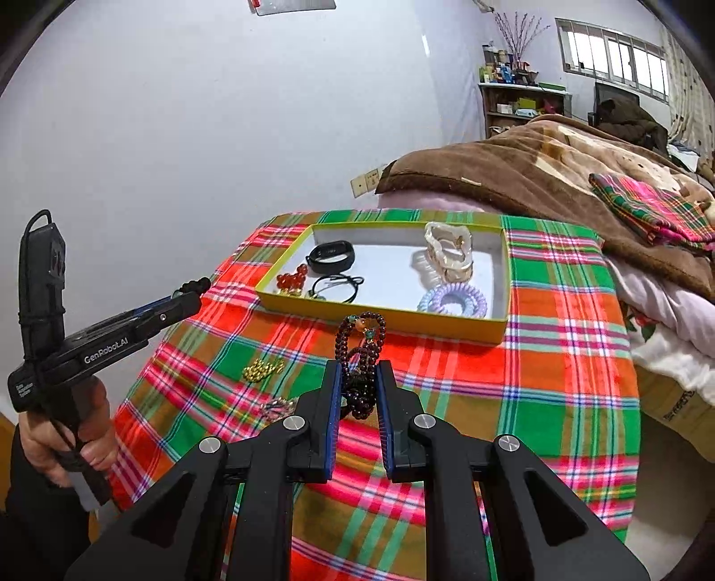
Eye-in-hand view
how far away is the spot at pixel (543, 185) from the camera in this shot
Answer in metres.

roughly 0.453m

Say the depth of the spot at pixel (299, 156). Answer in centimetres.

roughly 97.2cm

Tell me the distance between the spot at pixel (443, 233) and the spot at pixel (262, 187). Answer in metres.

roughly 0.850m

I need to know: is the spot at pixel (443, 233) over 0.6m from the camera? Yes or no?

no

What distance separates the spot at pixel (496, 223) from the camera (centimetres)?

roughly 35.0cm

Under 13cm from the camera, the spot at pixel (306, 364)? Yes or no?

no

